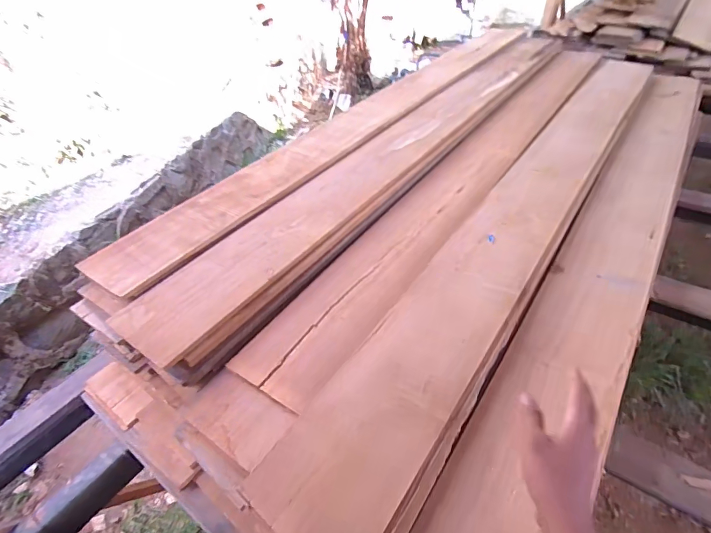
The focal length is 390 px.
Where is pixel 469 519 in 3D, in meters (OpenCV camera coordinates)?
(0.161, 0.359, 0.543)

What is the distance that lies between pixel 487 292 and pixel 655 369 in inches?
55.55

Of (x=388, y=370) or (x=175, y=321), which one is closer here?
(x=388, y=370)

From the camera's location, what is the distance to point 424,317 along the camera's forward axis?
729mm

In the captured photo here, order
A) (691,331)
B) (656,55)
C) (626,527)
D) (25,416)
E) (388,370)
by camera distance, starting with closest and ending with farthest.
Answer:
(388,370)
(25,416)
(626,527)
(691,331)
(656,55)

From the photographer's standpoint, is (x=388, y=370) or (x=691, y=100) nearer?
(x=388, y=370)

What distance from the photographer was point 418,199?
1043 mm

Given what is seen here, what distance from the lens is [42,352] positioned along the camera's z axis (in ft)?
6.28

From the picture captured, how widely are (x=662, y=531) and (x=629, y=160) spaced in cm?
123.5

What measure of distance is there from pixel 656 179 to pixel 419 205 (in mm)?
751

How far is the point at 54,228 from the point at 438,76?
85.69 inches

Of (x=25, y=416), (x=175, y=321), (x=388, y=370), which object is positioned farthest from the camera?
(x=25, y=416)

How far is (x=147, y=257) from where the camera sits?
0.85 m

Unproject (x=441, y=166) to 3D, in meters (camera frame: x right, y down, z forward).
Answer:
(0.263, -0.308, 1.184)

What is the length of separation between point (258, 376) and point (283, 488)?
0.681 feet

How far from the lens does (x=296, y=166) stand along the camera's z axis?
3.580ft

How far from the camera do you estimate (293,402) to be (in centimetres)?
65.6

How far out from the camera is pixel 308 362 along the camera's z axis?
705 millimetres

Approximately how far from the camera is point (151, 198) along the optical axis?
7.514ft

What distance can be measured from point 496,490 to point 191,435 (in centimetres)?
49.9

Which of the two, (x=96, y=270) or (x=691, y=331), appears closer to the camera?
(x=96, y=270)

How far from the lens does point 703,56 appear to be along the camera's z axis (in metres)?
2.05

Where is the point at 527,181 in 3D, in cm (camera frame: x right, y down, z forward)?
(48.1, -23.8, 107.7)
